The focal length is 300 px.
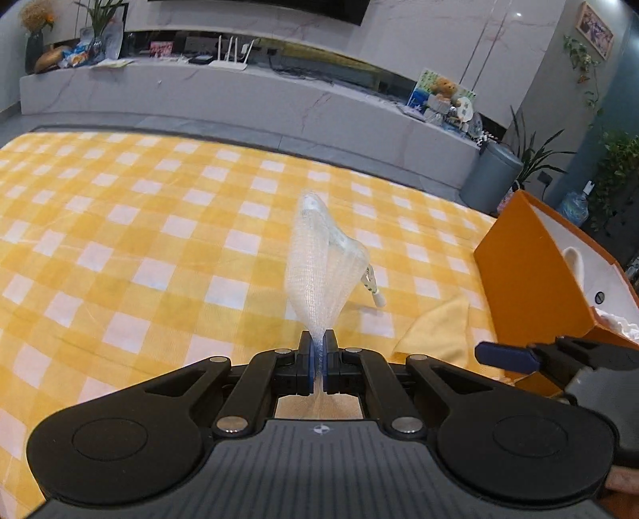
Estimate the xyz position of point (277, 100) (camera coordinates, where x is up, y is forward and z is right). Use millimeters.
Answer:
(863, 1337, -225)

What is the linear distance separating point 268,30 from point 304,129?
0.65 meters

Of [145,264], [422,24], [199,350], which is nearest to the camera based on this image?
[199,350]

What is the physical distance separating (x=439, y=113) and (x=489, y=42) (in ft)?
2.08

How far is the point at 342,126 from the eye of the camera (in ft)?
4.74

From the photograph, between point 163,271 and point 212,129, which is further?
point 212,129

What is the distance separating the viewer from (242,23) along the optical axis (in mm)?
1181

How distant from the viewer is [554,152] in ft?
5.14

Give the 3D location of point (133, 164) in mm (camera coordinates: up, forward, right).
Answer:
(130, 302, -236)

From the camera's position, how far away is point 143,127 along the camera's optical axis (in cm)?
121.7

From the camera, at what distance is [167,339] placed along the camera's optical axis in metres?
0.18

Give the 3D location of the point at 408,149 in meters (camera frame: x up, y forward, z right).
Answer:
(0.669, 1.530, 0.492)

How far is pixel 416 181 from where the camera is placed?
5.100 ft

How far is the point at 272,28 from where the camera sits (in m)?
1.22

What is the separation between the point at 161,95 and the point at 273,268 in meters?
1.61

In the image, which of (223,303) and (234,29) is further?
(234,29)

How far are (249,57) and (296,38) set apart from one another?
0.941 ft

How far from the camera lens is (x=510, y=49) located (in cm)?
118.0

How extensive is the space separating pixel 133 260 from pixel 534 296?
1.245 ft

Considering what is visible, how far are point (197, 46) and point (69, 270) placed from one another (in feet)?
5.74

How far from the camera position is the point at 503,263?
1.011 ft

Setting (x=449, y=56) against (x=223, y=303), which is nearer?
(x=223, y=303)

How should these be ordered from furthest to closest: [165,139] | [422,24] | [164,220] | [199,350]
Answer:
[422,24] → [165,139] → [164,220] → [199,350]
